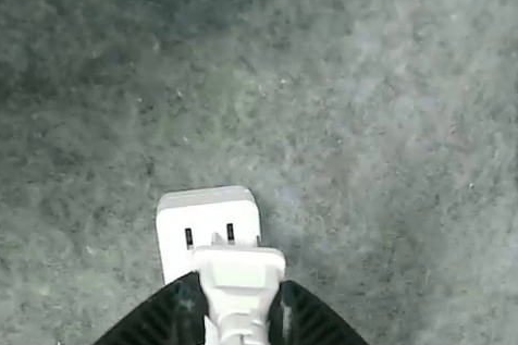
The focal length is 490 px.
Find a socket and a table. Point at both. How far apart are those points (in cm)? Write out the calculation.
Socket: pixel (205, 228), depth ≈ 14.4 cm
Table: pixel (40, 118), depth ≈ 14.4 cm
Offset in the image plane ≈ 5.8 cm
Depth offset = 14.4 - 14.4 = 0.0 cm
Distance = √(offset in the image plane² + depth offset²) = √(5.8² + 0.0²) = 5.8 cm
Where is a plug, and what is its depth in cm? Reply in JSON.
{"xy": [237, 293], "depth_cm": 12.5}
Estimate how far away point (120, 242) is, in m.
0.16
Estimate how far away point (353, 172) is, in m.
0.16
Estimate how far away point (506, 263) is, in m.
0.18
